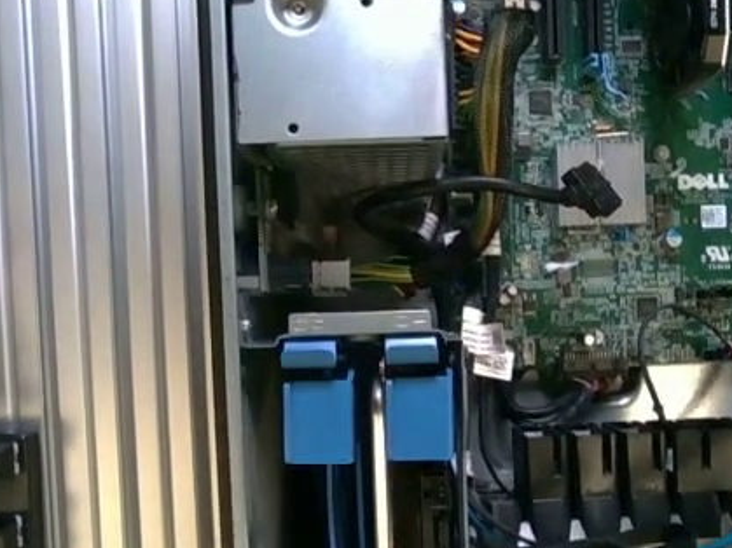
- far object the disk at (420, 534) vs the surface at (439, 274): The surface at (439, 274).
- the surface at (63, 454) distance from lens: 0.38 m.
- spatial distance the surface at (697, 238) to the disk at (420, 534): 0.23 m.
